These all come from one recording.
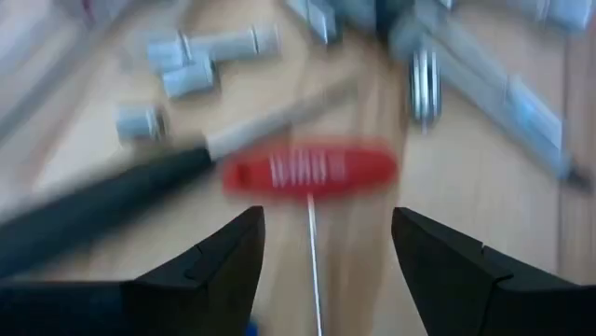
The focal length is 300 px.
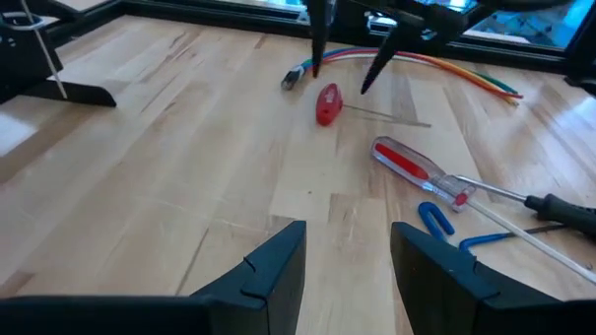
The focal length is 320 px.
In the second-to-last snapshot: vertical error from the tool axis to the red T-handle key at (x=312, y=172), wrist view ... up by 0.8 centimeters
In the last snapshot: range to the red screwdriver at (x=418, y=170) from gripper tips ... 18.4 centimeters
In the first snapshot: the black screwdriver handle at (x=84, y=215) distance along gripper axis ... 1.6 centimeters
